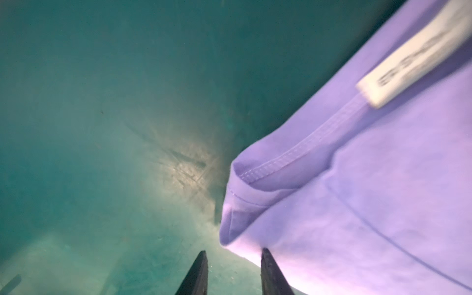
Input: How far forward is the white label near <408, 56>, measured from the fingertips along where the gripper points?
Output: 1.6 centimetres
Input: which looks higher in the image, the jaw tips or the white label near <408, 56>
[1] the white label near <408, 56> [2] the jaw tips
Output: [1] the white label near <408, 56>
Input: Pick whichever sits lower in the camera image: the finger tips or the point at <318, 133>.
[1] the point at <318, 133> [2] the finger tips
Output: [2] the finger tips
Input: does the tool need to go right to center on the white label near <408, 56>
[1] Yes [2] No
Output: [1] Yes
